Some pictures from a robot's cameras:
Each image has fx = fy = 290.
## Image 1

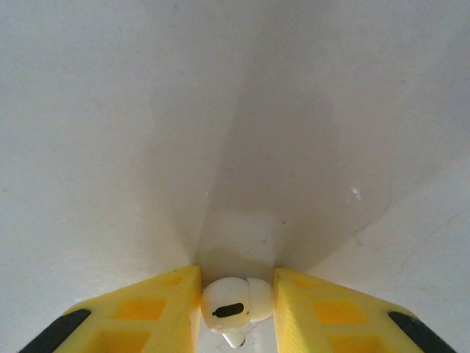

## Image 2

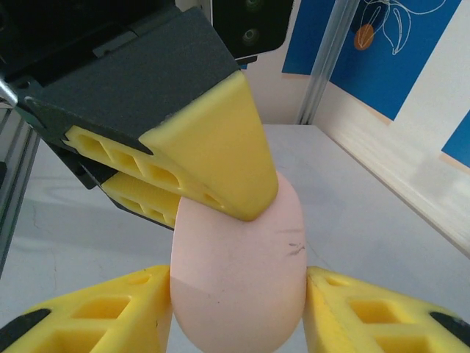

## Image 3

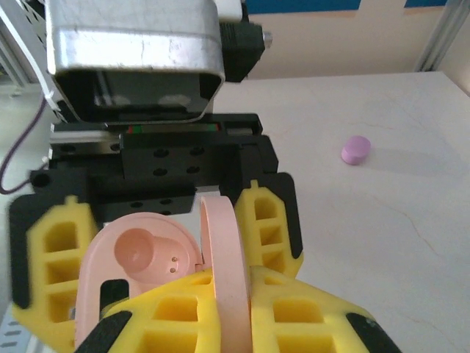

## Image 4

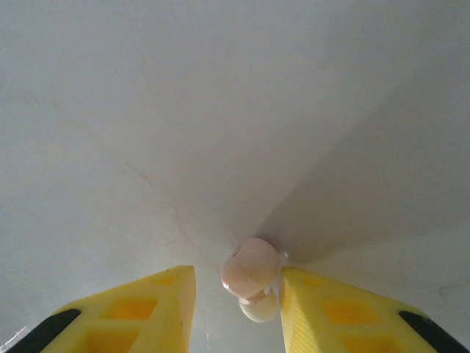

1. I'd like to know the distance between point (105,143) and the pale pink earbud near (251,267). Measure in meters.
0.070
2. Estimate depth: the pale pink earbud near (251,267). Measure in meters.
0.087
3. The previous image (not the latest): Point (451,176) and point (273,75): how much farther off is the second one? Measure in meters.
0.261
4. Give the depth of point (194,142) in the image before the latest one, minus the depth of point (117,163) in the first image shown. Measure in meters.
0.058
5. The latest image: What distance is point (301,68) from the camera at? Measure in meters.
0.071
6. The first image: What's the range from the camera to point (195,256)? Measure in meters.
0.087
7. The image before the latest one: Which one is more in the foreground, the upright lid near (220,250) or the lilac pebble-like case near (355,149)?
upright lid
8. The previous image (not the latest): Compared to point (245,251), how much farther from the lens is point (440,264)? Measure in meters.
0.266
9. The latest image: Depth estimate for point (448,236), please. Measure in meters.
0.071
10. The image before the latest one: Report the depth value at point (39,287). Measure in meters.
0.096
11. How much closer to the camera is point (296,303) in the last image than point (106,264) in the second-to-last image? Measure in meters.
0.024
